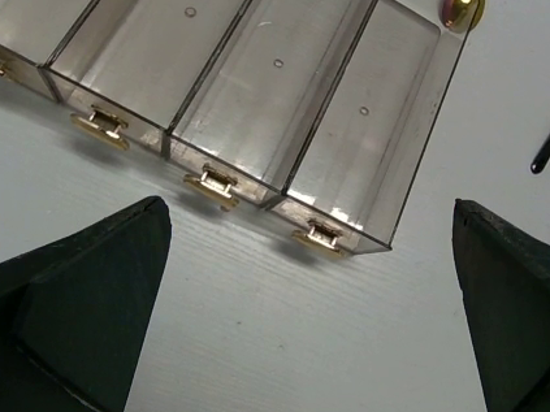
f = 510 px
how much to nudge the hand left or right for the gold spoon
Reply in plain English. About 12.2 centimetres to the right.
